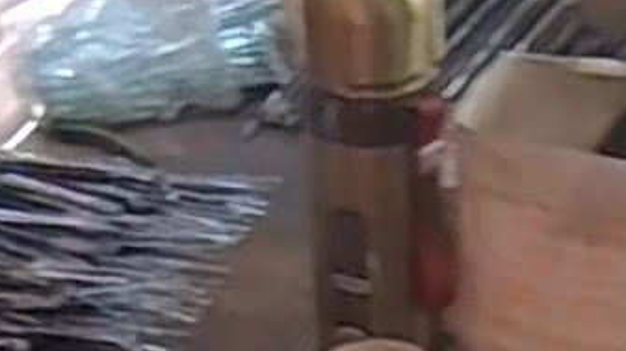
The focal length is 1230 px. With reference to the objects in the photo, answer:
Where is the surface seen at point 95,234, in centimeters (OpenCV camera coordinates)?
(-13.1, 3.6, 73.6)

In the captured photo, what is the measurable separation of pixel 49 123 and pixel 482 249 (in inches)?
16.29

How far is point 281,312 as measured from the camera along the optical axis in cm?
71.7

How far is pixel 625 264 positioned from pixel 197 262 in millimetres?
268

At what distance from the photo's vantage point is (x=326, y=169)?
589mm

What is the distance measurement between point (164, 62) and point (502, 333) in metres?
0.385

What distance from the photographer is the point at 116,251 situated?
0.726m

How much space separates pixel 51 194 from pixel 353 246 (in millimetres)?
254

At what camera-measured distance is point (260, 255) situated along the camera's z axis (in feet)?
2.466

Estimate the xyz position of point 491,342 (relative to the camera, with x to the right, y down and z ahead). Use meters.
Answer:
(0.091, 0.086, 0.644)

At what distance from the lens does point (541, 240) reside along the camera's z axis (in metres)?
0.581

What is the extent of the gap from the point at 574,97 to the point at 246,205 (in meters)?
0.238

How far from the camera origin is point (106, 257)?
718 mm

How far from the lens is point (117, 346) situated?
68.0 centimetres

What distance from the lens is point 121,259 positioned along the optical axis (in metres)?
0.721

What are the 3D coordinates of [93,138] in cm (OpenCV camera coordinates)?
(-15.9, -2.7, 88.4)

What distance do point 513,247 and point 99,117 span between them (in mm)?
396

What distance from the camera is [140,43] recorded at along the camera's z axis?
3.048 feet
